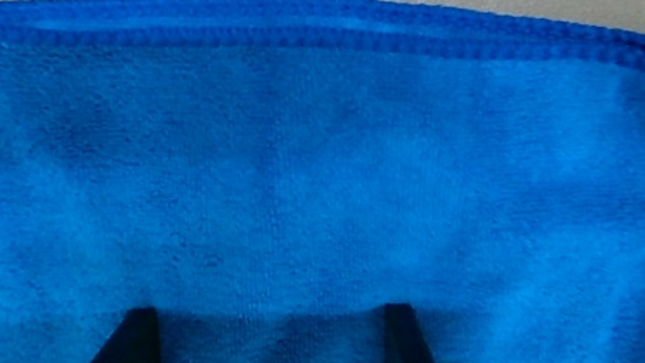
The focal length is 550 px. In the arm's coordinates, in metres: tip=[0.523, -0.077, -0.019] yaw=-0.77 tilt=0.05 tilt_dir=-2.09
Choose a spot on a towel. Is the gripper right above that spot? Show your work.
Towel: pixel (278, 140)
Where the gripper would land: (272, 329)
Error right in the picture: about 0.003 m
Error up in the picture: about 0.060 m
Picture right, in the arm's axes = (cos(yaw), sin(yaw)) = (cos(-0.77), sin(-0.77)) = (0.718, -0.696)
Picture up, in the arm's axes = (-sin(yaw), cos(yaw)) = (0.696, 0.718)
Move = error right * picture right + error up * picture up = 0.003 * (0.718, -0.696) + 0.060 * (0.696, 0.718) = (0.044, 0.041) m
Target = tip + move = (0.523, -0.077) + (0.044, 0.041) = (0.567, -0.036) m
Distance to move = sqrt(0.044^2 + 0.041^2) = 0.060 m
Lined up (within 0.02 m)? 0.060 >= 0.02, so no
